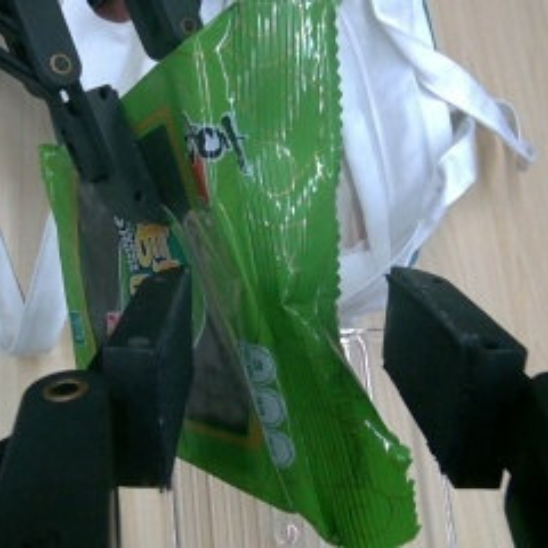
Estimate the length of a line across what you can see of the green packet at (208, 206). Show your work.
Physical span ~ 10.3 cm
Edge pixels: (182, 46), (256, 496)
Apparent span = sqrt((256 - 182)**2 + (496 - 46)**2) = 456 px
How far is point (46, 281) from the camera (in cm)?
26.7
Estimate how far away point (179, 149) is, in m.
0.109
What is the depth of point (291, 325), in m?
0.100
